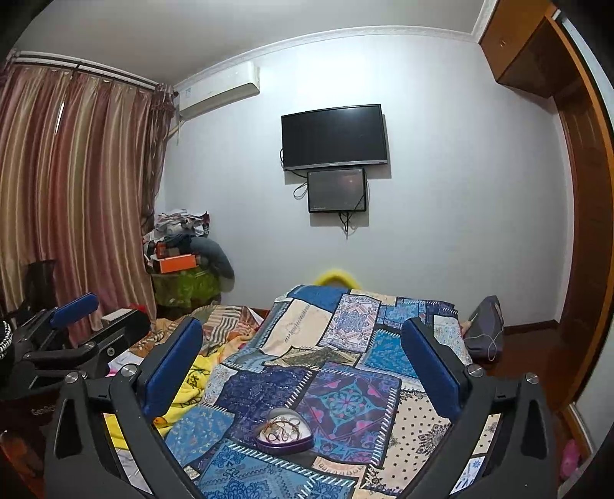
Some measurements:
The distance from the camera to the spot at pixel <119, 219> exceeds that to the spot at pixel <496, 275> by 0.24 metres.
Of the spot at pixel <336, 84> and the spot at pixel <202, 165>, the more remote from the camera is the spot at pixel <202, 165>.
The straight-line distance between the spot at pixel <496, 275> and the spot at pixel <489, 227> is 0.37 metres.
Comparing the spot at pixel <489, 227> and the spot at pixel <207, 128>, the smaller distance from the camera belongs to the spot at pixel <489, 227>.
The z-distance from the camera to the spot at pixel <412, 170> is 1.40 metres.
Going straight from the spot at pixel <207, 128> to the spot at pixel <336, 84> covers 1.21 metres.
